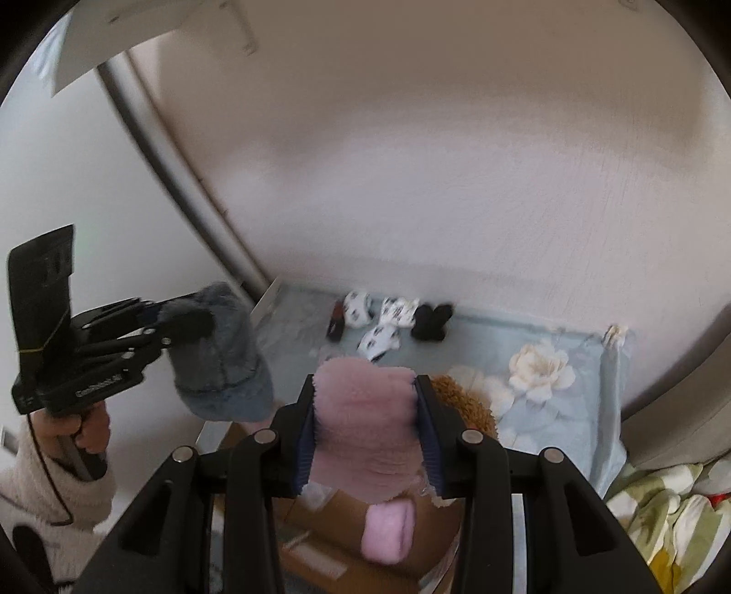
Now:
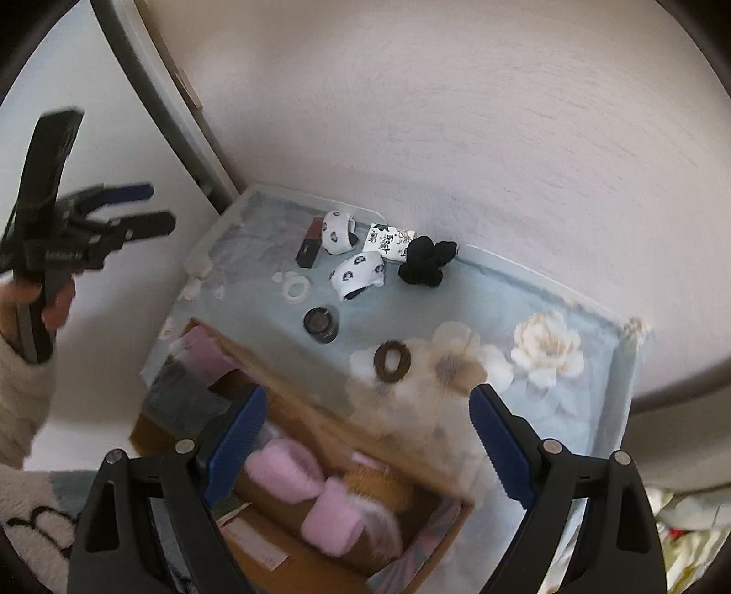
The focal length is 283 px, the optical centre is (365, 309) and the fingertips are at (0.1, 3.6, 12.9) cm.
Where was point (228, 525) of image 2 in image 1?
[294, 548]
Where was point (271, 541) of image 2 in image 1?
[334, 558]
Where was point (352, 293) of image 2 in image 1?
[376, 357]
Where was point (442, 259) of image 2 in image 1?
[443, 319]
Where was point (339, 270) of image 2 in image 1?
[363, 341]
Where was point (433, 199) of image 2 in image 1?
[430, 274]
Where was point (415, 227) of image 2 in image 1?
[418, 296]
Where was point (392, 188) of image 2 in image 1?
[396, 269]
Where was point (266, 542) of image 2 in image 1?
[329, 559]
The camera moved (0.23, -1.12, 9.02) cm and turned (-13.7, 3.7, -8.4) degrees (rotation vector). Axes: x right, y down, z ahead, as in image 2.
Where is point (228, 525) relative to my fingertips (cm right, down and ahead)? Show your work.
Match in image 1: (294, 548)
Lens distortion: large, but it has little effect on this depth
With the camera's turn undone = (294, 548) rotated by (13.7, -3.7, 8.4) degrees = (261, 442)
Shift in y = 442 − 525 = -83 px
Pixels from centre = 442 − 309 = 133 px
Depth = (focal length × move down − pixels from centre × move ahead) ÷ shift = (283 × (-1.12) − 133 × 9.02) ÷ (-83) = (-316.96 − 1199.66) ÷ (-83) = -1516.62 ÷ (-83) = 18.3 cm
Right of the camera ≈ -12.9 cm
Down from the camera ≈ 20.2 cm
From the fingertips = (right, down, depth) − fingertips = (-12.9, 20.2, 18.3) − (0.1, 3.6, 12.9) = (-13.0, 16.6, 5.4) cm
Between the fingers? no
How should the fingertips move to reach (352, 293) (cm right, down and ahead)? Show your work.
Match in image 1: (376, 357)
Lens distortion: small
With the camera's turn undone = (376, 357) rotated by (13.7, -3.7, 8.4) degrees = (356, 289)
Shift in x = 356 − 352 = 4 px, too small to triangulate
Depth ≈ 33.8 cm
Right of the camera = (x − centre x) × depth ÷ focal length = (352 − 365) × 33.8 ÷ 283 = -1.6 cm
Down from the camera = (y − centre y) × depth ÷ focal length = (293 − 309) × 33.8 ÷ 283 = -1.9 cm
From the fingertips = (right, down, depth) − fingertips = (-1.6, -1.9, 33.8) − (0.1, 3.6, 12.9) = (-1.7, -5.5, 20.9) cm
Between the fingers? no
